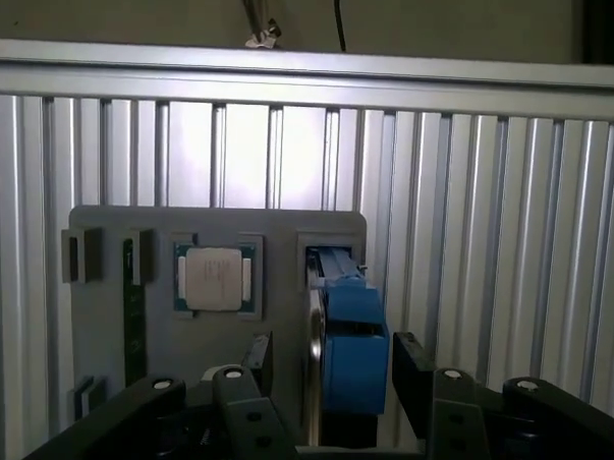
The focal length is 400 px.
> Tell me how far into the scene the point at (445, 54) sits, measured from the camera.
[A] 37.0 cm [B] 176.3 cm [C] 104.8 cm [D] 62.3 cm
[C] 104.8 cm
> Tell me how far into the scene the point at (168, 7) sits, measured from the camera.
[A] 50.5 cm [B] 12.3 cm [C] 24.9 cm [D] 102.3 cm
[D] 102.3 cm
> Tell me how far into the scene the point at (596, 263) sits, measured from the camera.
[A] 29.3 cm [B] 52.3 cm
[A] 29.3 cm
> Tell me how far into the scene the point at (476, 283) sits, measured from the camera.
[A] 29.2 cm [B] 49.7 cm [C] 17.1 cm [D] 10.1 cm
[A] 29.2 cm
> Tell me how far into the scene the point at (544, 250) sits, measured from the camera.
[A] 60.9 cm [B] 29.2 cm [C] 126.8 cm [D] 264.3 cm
[B] 29.2 cm
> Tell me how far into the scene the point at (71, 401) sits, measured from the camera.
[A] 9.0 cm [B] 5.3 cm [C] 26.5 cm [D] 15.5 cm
[C] 26.5 cm
